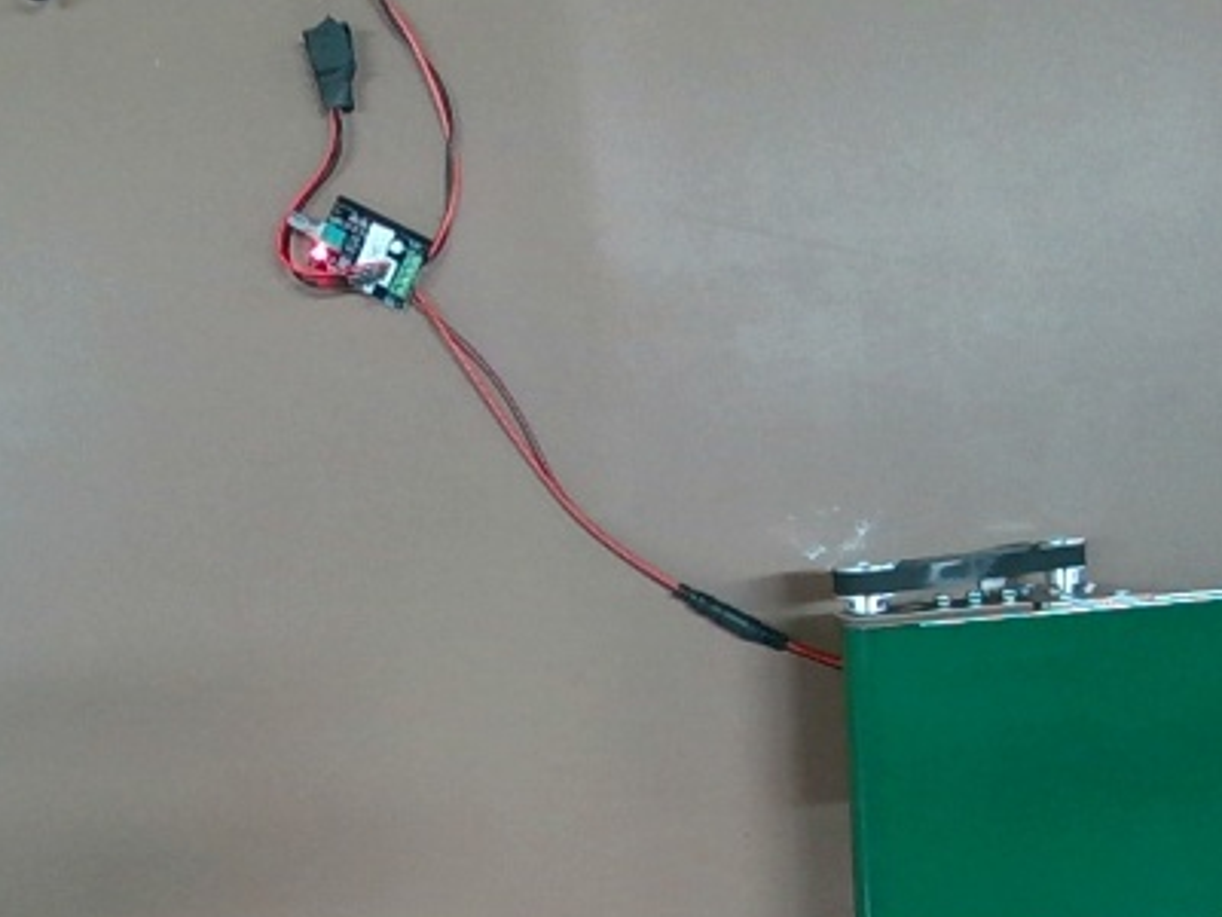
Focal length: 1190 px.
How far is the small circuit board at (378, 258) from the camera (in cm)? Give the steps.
Actual size ≈ 4.9 cm
Opposite edges: (322, 230), (418, 278)
Size in the image = sqrt((418 - 322)^2 + (278 - 230)^2) = 107 px
Distance = focal length * actual size / size in the image = 1190 * 4.9 / 107 = 54.5 cm
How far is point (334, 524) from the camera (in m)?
0.575
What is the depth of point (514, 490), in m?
0.572
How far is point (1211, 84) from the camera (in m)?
0.540
